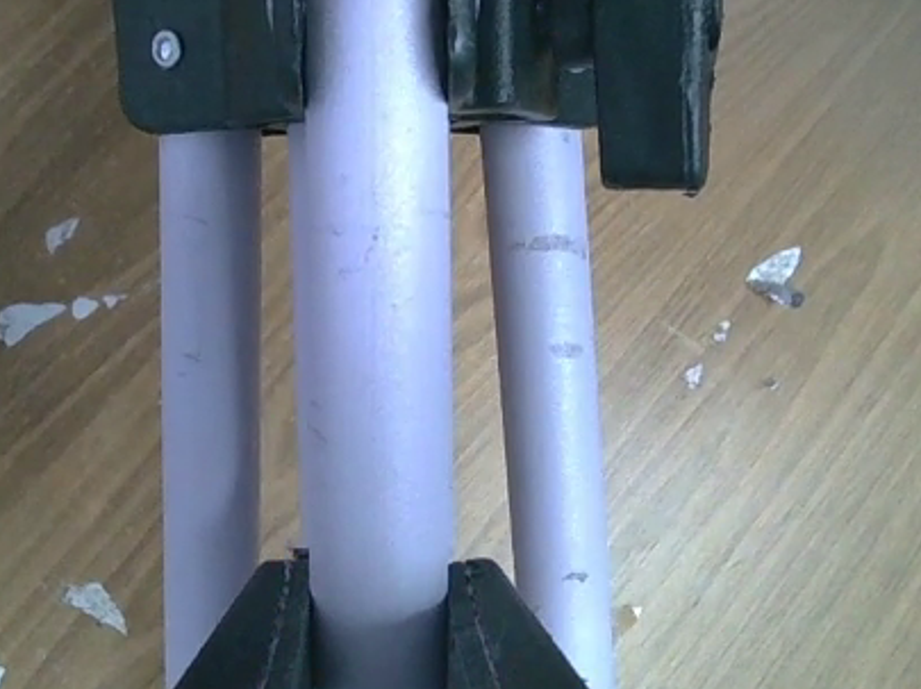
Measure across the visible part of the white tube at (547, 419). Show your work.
Real span ≈ 1.1 cm
Opposite edges: (503, 423), (598, 416)
Apparent span = √((598 − 503)² + (423 − 416)²) = 95 px
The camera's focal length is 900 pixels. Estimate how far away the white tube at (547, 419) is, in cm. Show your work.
Depth = focal length × real span ÷ apparent span = 900 × 1.1 ÷ 95 = 10.4 cm
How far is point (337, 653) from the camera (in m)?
0.07
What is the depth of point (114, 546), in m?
0.18
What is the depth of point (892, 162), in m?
0.23
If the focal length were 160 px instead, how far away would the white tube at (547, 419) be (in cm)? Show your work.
Depth = focal length × real span ÷ apparent span = 160 × 1.1 ÷ 95 = 1.9 cm
